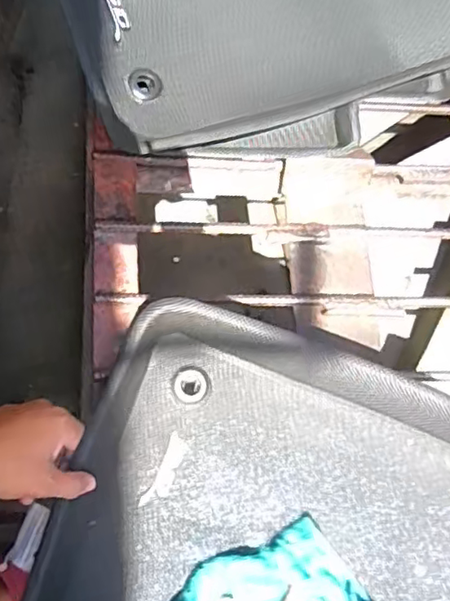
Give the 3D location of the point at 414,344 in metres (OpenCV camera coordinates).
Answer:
(0.321, 0.071, 1.045)

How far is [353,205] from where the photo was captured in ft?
2.48

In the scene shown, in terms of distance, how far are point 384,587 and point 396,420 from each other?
0.549ft

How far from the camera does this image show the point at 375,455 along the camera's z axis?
646mm

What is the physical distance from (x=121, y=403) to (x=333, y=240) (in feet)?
1.06

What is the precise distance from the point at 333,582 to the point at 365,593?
3.6 cm

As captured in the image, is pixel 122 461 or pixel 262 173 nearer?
pixel 122 461

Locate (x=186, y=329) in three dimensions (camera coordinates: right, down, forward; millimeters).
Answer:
(-43, 28, 607)

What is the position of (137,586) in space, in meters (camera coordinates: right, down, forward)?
(-0.088, 0.277, 0.581)

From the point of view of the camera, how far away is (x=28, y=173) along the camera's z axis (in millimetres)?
1860

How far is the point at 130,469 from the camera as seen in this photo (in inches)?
23.41

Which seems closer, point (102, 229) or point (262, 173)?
point (102, 229)

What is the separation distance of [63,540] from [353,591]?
0.952ft

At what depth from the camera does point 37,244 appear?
170.5 cm

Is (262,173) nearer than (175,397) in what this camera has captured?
No

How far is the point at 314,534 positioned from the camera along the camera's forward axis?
61.0 cm

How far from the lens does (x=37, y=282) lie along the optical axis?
64.70 inches

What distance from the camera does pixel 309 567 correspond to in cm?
59.9

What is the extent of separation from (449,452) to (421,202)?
327 millimetres

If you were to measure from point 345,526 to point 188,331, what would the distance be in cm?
26.0

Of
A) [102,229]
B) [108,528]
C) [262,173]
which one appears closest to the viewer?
[108,528]

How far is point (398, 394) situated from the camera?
2.042ft

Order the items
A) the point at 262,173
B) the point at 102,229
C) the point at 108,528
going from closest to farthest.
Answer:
the point at 108,528, the point at 102,229, the point at 262,173
